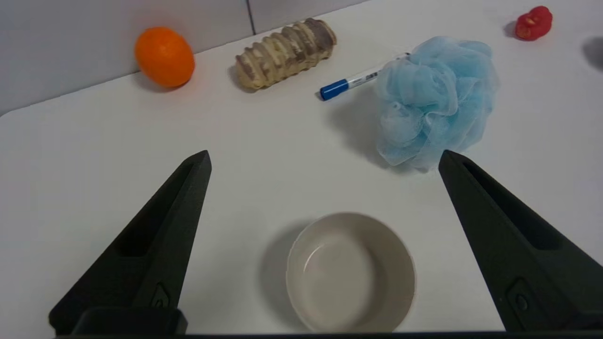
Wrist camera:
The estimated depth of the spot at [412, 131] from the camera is thirty-three centimetres.
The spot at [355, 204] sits thirty-six centimetres from the camera.
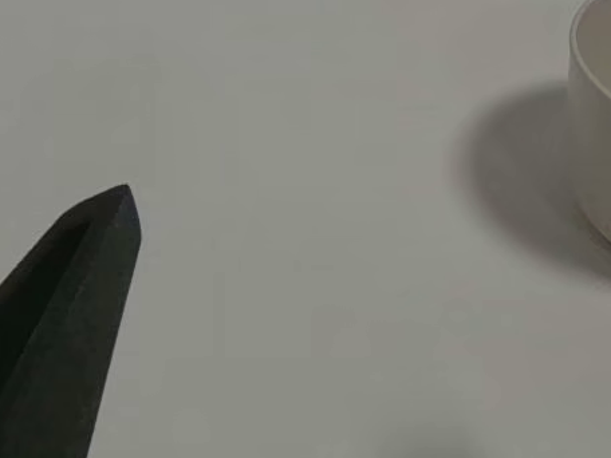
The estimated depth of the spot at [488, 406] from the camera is twenty-two centimetres.
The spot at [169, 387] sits twenty-four centimetres from the camera.
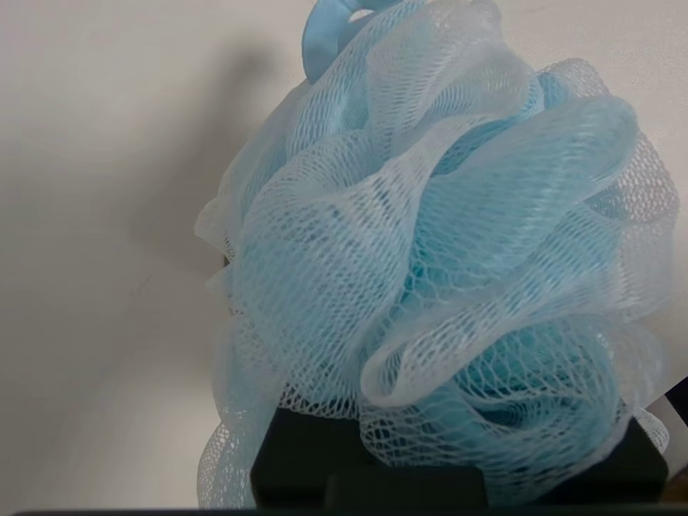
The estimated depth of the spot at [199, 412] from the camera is twenty-seven centimetres.
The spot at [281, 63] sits twenty-five centimetres from the camera.
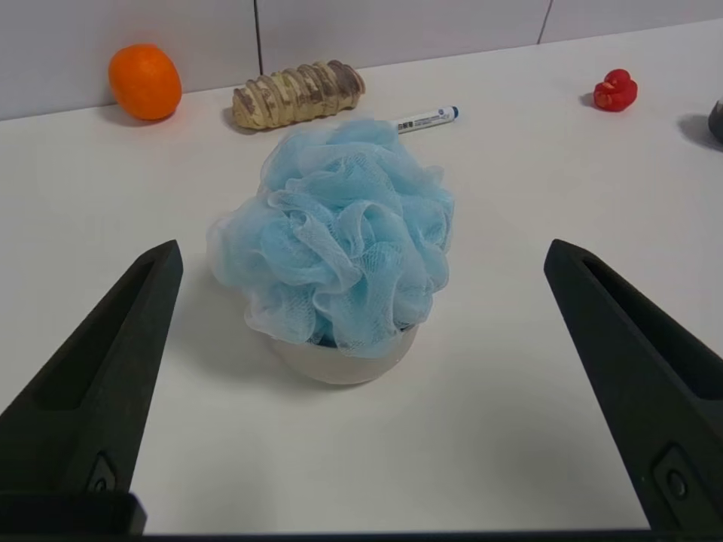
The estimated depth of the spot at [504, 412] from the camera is thirty-two centimetres.
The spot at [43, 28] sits forty-nine centimetres from the camera.
